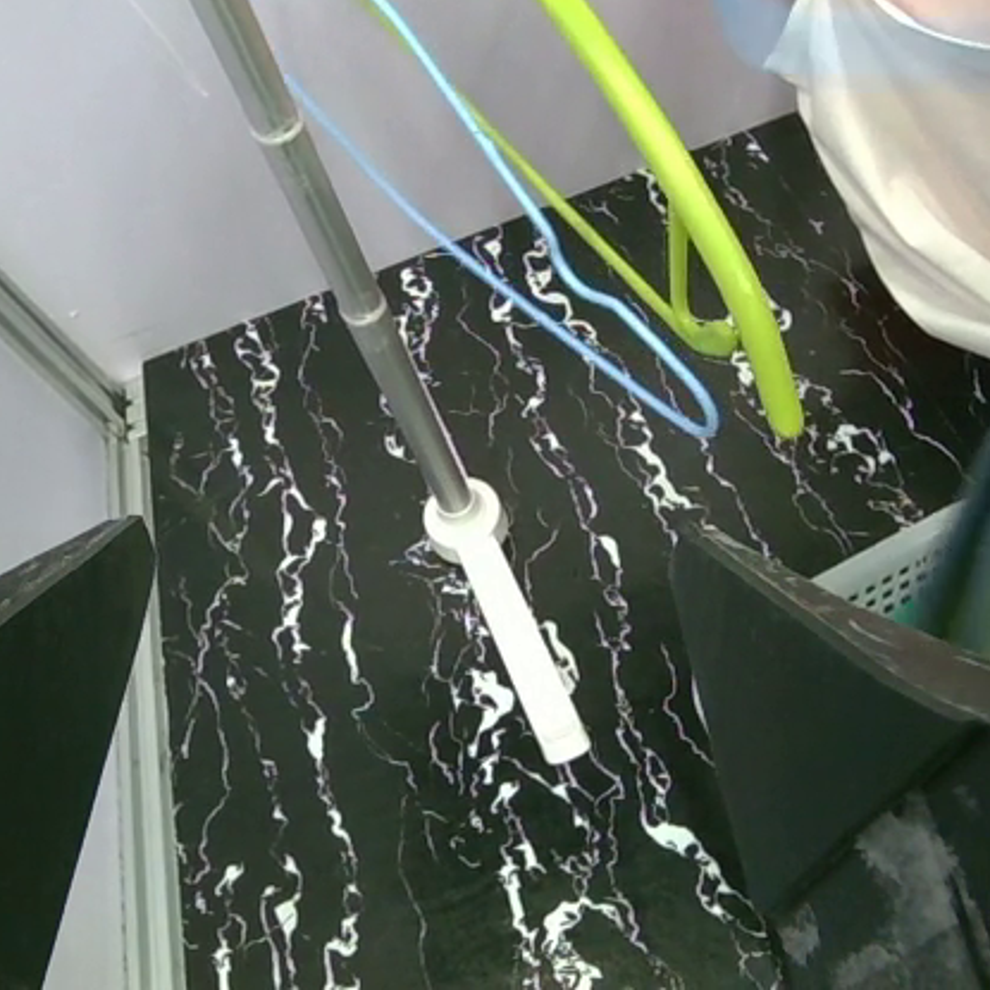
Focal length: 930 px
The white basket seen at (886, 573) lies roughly 0.43 metres from the fingertips.
